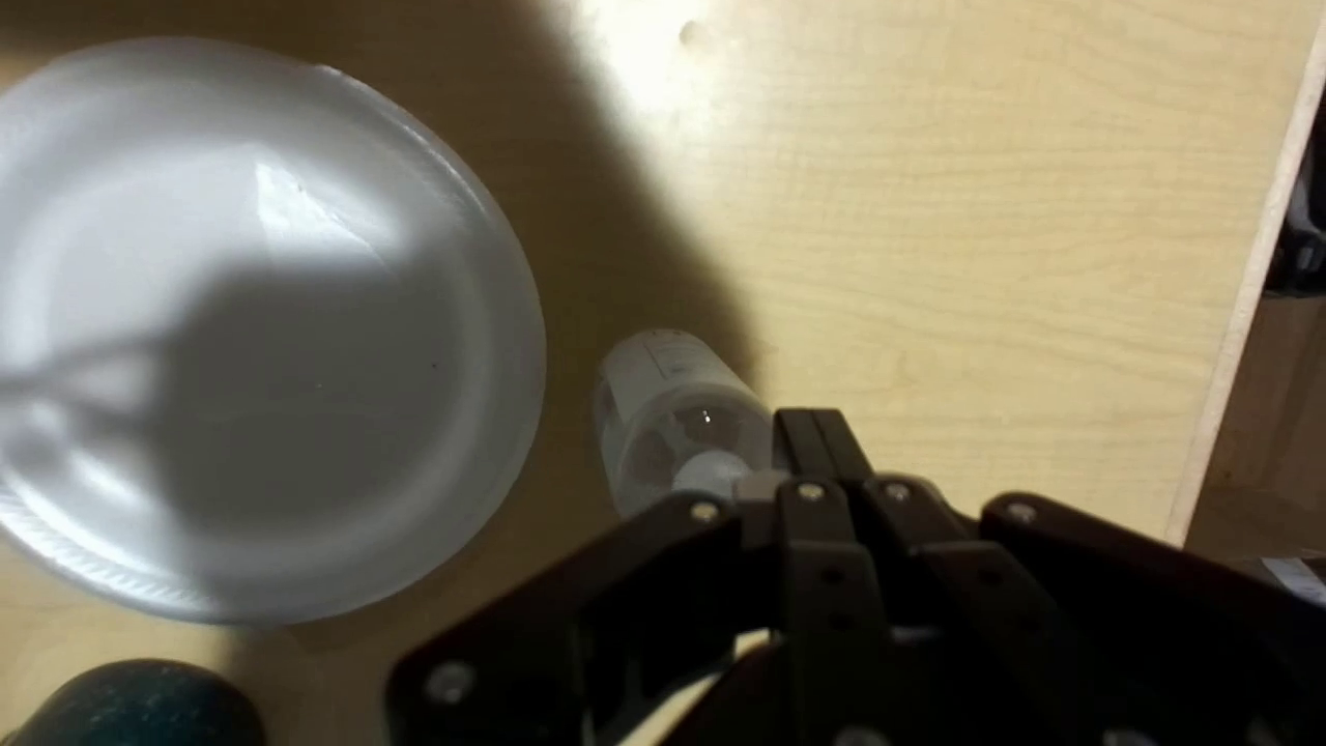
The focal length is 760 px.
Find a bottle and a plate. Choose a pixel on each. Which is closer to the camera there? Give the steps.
Bottle: at (684, 426), depth: about 22.8 cm
Plate: at (274, 319), depth: about 28.7 cm
Depths: 22.8 < 28.7
Closer to the camera: bottle
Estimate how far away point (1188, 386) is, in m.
0.39
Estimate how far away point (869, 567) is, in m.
0.10
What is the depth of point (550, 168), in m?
0.30
